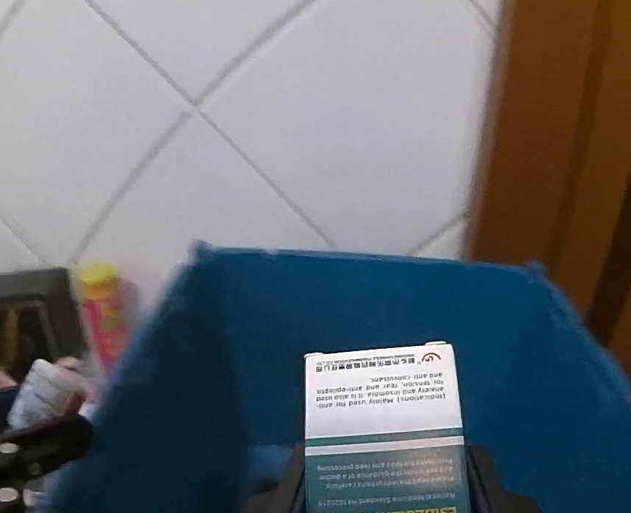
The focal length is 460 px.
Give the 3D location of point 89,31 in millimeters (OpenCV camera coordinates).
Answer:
(-387, -387, 630)

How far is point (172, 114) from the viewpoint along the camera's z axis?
68.1cm

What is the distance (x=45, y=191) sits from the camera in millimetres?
733

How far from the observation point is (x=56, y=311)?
682 mm

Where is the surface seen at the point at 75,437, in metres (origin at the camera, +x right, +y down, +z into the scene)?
(-0.095, 0.063, 0.147)

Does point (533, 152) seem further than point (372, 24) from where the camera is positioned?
No

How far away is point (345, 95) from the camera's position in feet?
2.16

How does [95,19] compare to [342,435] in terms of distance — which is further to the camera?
[95,19]

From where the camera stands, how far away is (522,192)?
577 mm

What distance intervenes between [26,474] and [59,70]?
0.75m

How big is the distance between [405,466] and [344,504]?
0.62 inches

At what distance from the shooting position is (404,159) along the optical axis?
68.7cm

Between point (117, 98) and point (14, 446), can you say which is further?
point (117, 98)

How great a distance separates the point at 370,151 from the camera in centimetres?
68.6

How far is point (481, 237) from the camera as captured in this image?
1.997 ft

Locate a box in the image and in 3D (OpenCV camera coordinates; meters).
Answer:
(388,469), at (0.015, 0.045, 0.088)

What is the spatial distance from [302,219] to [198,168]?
18.9cm

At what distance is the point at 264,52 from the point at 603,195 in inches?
20.89
